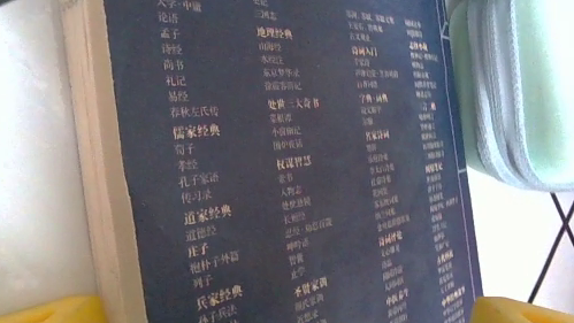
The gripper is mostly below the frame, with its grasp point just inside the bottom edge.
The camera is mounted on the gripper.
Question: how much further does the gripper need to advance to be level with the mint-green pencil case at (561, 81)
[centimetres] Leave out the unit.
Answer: 7.2

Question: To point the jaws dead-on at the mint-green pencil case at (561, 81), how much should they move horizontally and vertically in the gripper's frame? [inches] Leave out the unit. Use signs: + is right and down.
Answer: (3.5, -1.1)

